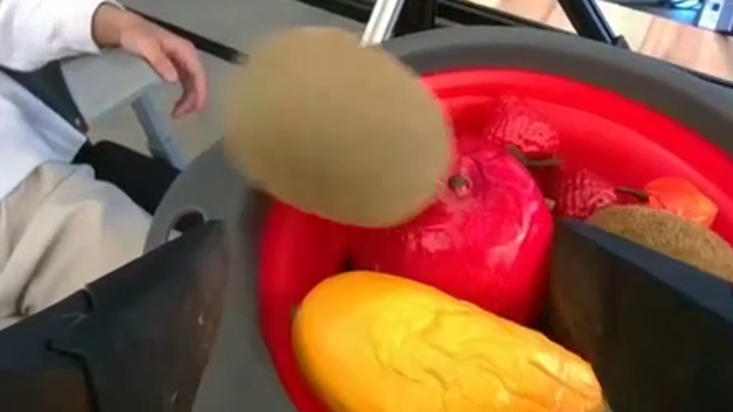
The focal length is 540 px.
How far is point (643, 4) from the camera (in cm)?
205.9
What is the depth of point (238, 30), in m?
2.12
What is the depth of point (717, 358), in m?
0.07
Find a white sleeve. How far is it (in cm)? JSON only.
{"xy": [10, 18], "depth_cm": 69.3}
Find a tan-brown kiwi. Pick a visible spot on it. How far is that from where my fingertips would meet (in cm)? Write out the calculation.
Where the fingertips would meet: pixel (404, 248), depth ≈ 10.9 cm
Tan-brown kiwi: pixel (340, 144), depth ≈ 14.6 cm
Forward = object depth - fingertip depth = 14.6 - 10.9 = 3.7 cm
Right of the fingertips ≈ -1.4 cm
Down from the fingertips ≈ -2.2 cm
Straight-line distance = sqrt(forward^2 + right^2 + down^2) = sqrt(3.7^2 + (-1.4)^2 + (-2.2)^2) = 4.5 cm
